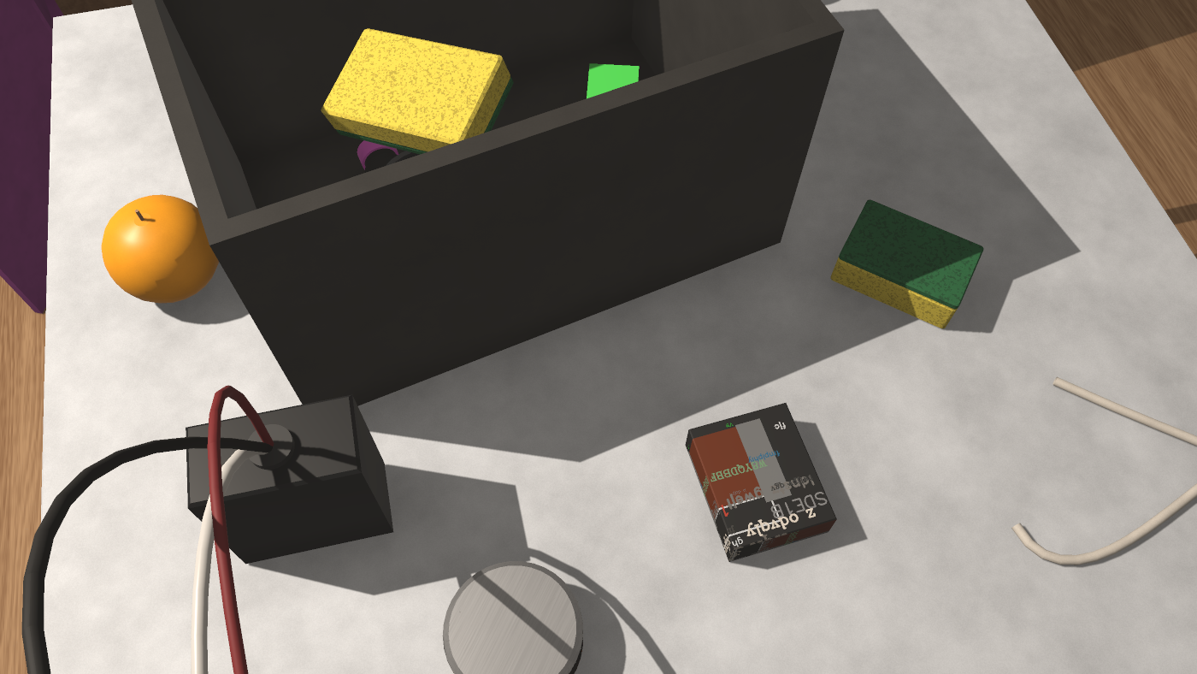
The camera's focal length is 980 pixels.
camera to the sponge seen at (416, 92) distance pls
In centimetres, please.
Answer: 67.0 cm
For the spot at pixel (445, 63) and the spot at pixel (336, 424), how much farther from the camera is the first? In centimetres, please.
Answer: 10.1 cm
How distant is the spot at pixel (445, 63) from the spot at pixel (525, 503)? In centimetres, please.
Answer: 30.6 cm
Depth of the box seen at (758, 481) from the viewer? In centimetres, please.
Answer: 64.7 cm
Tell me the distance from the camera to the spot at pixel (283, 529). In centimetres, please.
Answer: 60.7 cm
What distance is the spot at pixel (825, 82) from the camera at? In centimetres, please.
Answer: 62.0 cm
